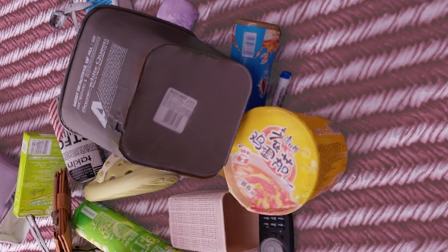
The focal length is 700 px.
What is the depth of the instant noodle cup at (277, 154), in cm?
90.0
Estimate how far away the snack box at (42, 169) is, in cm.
126.4
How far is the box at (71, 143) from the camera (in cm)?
121.9
